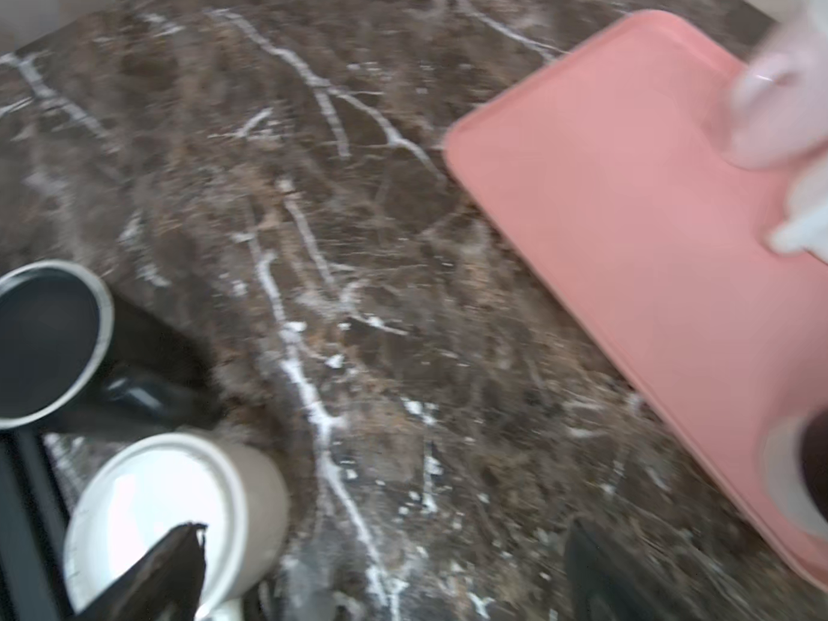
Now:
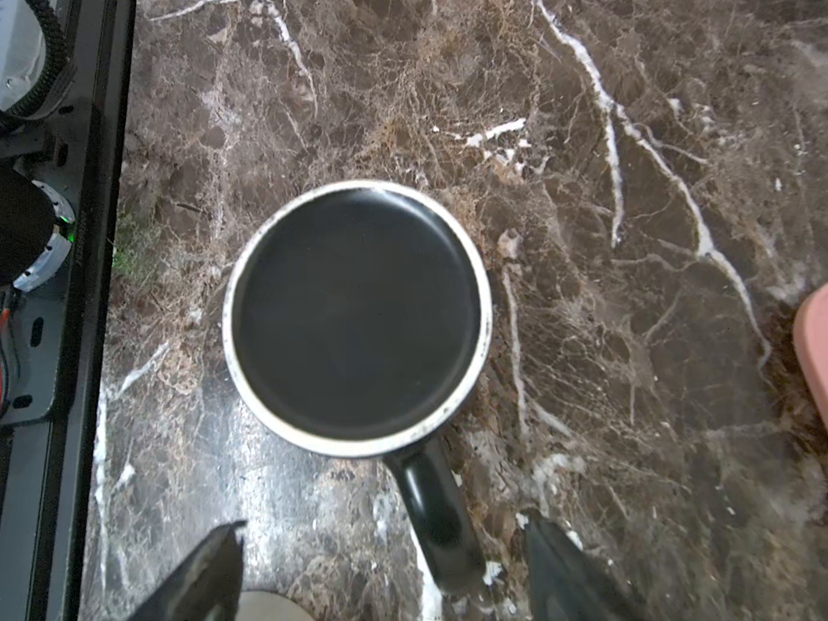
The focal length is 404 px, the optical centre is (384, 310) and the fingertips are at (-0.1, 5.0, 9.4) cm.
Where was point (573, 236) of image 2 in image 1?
[320, 164]
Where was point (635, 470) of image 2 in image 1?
[395, 269]
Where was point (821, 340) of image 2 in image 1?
[460, 160]
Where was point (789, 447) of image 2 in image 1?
[465, 220]
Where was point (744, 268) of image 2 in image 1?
[418, 141]
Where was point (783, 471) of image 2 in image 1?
[465, 233]
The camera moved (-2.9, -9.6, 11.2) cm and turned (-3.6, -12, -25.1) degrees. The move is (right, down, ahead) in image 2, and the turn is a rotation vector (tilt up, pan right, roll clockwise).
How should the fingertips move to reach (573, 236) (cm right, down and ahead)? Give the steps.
Match in image 1: (320, 164)
Lens distortion: small, but non-square pixels can throw off triangulation
Estimated depth ~ 22.2 cm
Right of the camera ~ 10.4 cm
Down from the camera ~ -3.8 cm
Offset = (right, down, depth) - fingertips = (10.4, -3.8, 22.2) - (-0.1, 5.0, 9.4) = (10.5, -8.8, 12.8) cm
Is that point where the fingertips would close? no
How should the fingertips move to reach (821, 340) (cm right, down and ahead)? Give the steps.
Match in image 1: (460, 160)
Lens distortion: small
With the camera's turn undone = (460, 160) rotated by (3.6, 12, 25.1) degrees = (624, 189)
Shift in x = 624 - 821 = -197 px
Pixels from centre = 624 - 384 = 240 px
Depth = (focal length * move right - pixels from centre * move ahead) / shift = (404 * (-2.9) - 240 * 11.2) / (-197) = (-1171.6 - 2688) / (-197) = -3859.6 / (-197) = 19.6 cm
Right of the camera ~ 21.3 cm
Down from the camera ~ 1.3 cm
Offset = (right, down, depth) - fingertips = (21.3, 1.3, 19.6) - (-0.1, 5.0, 9.4) = (21.4, -3.7, 10.2) cm
Is that point where the fingertips would close? no
